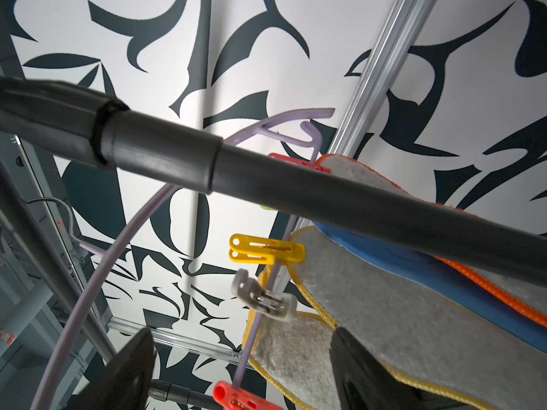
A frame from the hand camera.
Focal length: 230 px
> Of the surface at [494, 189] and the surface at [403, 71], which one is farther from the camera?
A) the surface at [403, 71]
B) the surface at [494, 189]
B
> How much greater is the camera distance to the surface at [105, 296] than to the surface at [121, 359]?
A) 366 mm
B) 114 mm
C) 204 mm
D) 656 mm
D
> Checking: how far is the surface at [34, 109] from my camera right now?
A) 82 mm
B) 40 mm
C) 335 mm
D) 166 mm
A
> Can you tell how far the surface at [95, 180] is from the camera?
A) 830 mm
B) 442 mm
B
